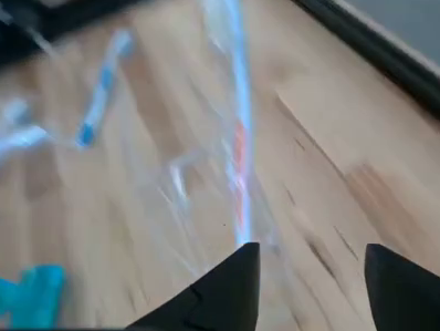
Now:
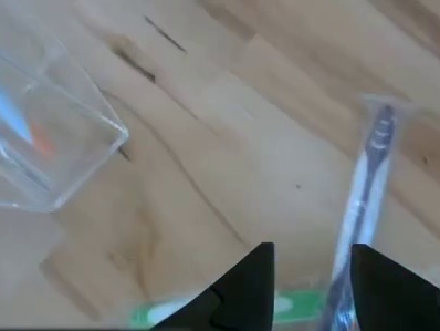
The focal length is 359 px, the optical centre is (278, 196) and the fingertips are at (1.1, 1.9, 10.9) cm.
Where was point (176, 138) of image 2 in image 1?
[339, 325]
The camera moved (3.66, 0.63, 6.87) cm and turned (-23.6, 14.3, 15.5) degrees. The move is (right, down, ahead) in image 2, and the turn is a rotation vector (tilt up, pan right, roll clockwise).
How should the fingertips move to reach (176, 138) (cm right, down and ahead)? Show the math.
Match in image 1: (339, 325)
Lens distortion: small
With the camera's turn undone = (339, 325) rotated by (23.6, -14.3, -15.5) degrees = (258, 165)
Disparity in x = 258 - 176 = 82 px
Pixels from centre = 258 - 278 = -20 px
Depth = (focal length × move right - pixels from centre × move ahead) / disparity = (359 × 3.66 - (-20) × 6.87) / 82 = (1313.94 - (-137.4)) / 82 = 1451.34 / 82 = 17.7 cm
Right of the camera = (x - centre x) × depth / focal length = (176 - 278) × 17.7 / 359 = -5.0 cm
Down from the camera = (y - centre y) × depth / focal length = (138 - 196) × 17.7 / 359 = -2.9 cm
Offset = (right, down, depth) - fingertips = (-5.0, -2.9, 17.7) - (1.1, 1.9, 10.9) = (-6.1, -4.8, 6.8) cm
Between the fingers? no
